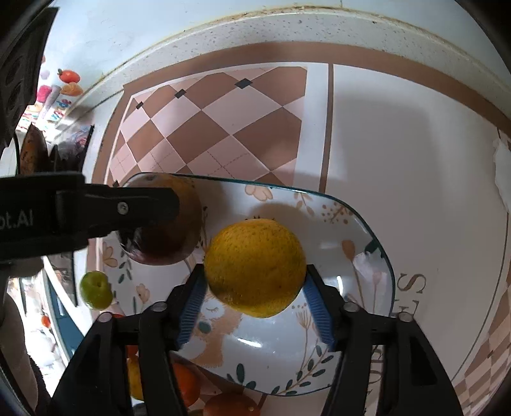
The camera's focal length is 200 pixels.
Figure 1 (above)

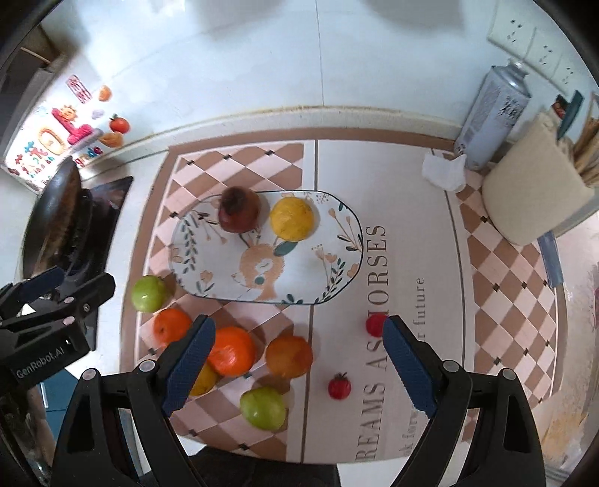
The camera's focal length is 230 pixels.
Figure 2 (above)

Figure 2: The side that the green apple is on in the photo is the left.
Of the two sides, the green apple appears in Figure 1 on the left.
